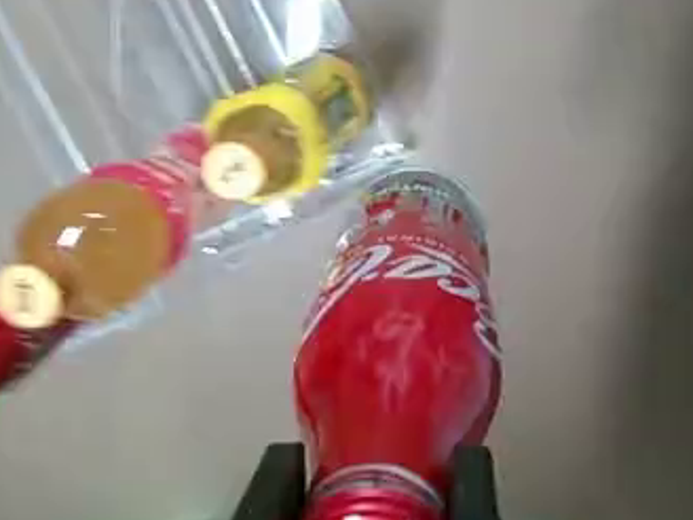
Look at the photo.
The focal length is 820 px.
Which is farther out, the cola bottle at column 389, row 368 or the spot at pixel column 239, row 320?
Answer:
The spot at pixel column 239, row 320
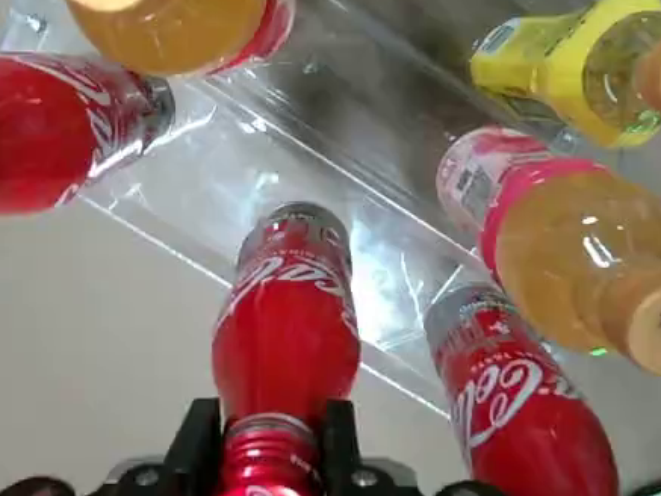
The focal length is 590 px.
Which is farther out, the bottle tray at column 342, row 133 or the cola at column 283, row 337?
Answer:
The bottle tray
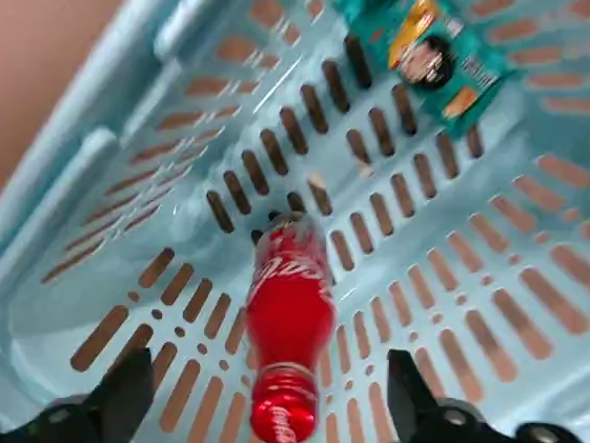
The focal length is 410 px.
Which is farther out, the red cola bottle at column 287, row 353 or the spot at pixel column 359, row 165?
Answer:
The spot at pixel column 359, row 165
